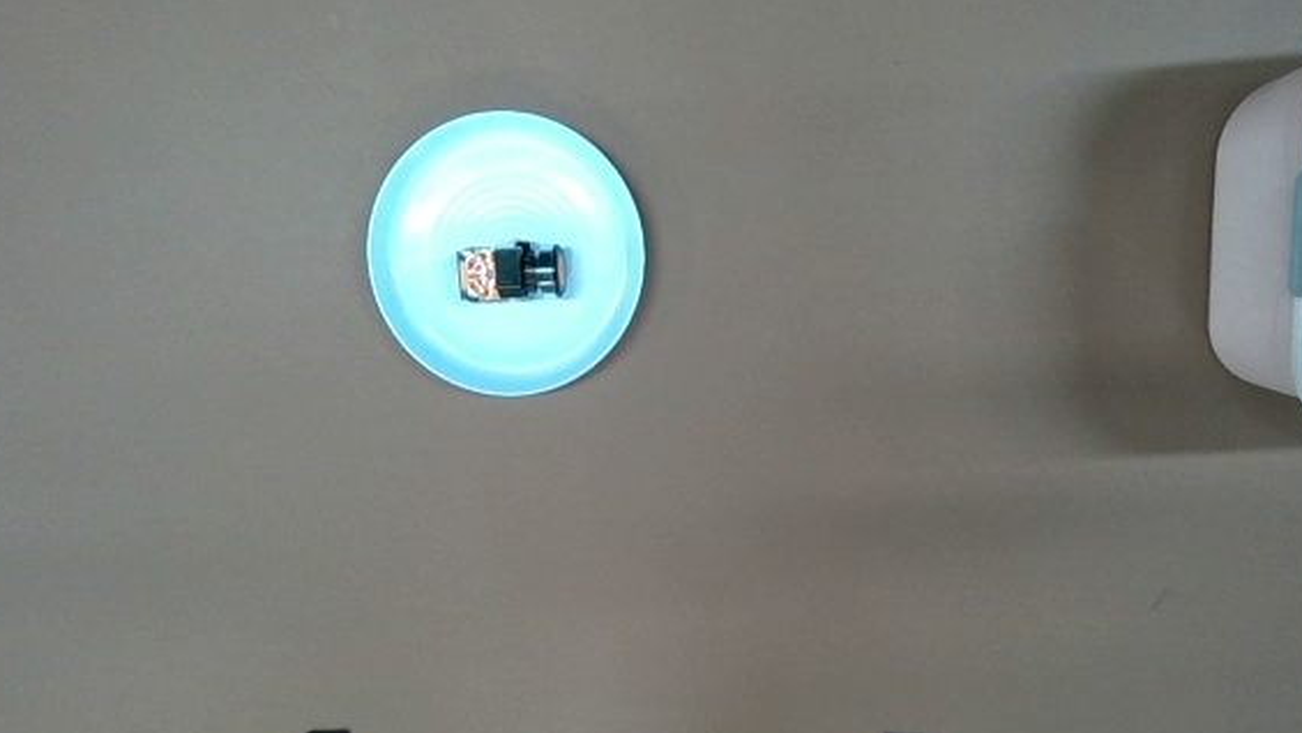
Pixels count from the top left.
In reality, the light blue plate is 0.184 m wide.
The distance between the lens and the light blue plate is 0.591 m.
